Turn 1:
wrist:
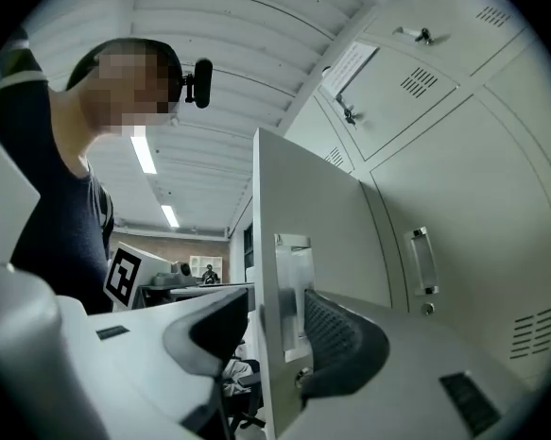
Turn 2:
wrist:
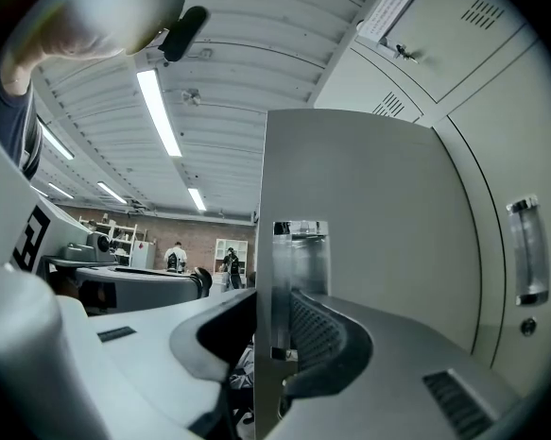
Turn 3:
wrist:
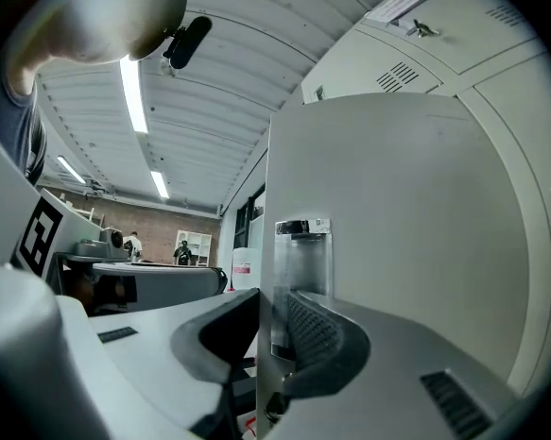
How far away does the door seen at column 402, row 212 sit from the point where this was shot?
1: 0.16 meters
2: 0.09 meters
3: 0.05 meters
2
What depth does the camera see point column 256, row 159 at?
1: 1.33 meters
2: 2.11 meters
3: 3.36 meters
2
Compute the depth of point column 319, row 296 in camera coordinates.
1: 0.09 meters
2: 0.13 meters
1
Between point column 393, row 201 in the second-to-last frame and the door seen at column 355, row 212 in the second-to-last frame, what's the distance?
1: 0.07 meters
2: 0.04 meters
2
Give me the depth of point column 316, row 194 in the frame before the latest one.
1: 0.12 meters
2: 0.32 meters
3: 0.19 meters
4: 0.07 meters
1
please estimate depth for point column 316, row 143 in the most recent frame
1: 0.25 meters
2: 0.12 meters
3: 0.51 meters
2
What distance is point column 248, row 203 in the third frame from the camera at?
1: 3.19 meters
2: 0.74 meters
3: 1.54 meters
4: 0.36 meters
1
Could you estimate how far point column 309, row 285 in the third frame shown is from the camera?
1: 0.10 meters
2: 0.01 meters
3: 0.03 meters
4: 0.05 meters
1
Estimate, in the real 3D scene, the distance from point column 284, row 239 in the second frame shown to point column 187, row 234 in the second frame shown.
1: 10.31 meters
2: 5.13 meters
2
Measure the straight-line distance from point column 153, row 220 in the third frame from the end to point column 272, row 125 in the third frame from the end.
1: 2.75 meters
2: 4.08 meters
2
